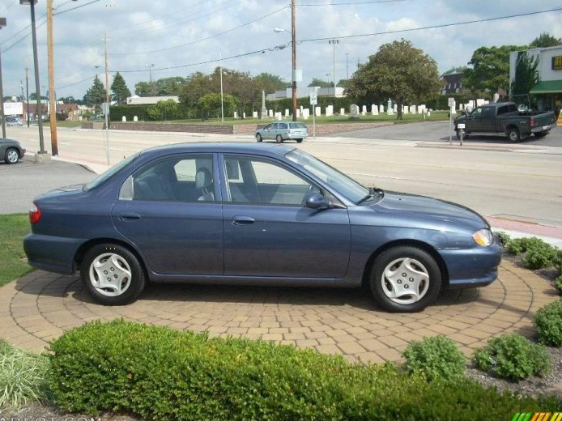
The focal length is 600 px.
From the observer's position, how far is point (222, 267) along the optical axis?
563 cm

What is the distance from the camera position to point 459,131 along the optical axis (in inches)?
1312

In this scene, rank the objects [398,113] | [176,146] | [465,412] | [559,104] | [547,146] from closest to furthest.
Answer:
[465,412] < [176,146] < [547,146] < [559,104] < [398,113]

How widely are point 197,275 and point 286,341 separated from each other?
1284 mm

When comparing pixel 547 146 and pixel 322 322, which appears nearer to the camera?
pixel 322 322

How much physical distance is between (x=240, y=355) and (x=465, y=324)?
244 cm

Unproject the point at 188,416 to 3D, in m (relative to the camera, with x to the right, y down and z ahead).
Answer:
(-0.53, 1.18, 3.43)

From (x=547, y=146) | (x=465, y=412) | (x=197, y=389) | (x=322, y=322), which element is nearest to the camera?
(x=465, y=412)

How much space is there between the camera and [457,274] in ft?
17.9

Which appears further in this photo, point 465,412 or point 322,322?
point 322,322

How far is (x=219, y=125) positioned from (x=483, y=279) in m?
53.0

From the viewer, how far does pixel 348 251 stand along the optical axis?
17.9 ft

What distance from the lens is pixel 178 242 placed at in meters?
5.65

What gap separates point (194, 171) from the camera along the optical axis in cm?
589

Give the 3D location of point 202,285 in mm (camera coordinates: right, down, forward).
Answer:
(-846, 803, 6417)

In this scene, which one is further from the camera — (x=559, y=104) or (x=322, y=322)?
(x=559, y=104)

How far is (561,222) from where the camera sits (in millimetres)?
10555

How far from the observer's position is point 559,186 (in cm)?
1516

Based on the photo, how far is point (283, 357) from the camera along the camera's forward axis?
11.8ft

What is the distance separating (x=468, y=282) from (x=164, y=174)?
3065 millimetres

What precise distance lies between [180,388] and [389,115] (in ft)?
225

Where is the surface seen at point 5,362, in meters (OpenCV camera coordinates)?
(-1.89, 1.04, 4.08)

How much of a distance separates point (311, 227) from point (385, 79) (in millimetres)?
51647
